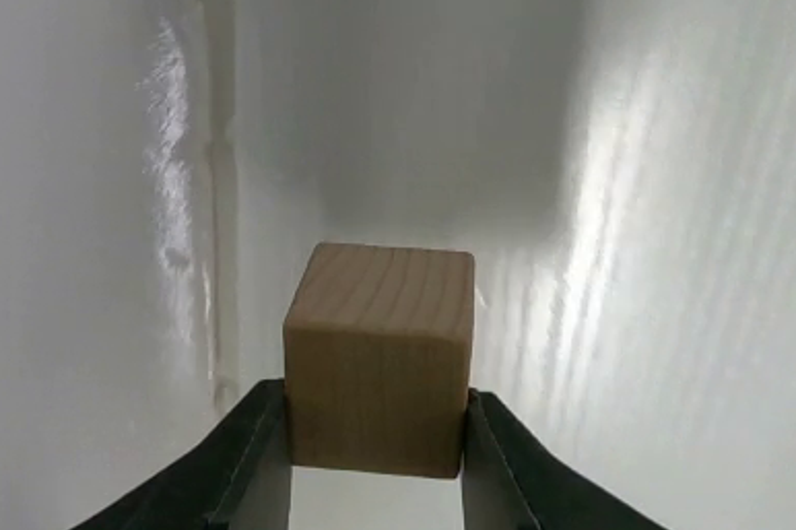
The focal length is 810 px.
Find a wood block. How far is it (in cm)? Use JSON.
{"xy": [380, 320], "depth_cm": 12.8}
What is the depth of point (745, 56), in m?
0.162
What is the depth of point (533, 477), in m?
0.098
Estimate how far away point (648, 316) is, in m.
0.188
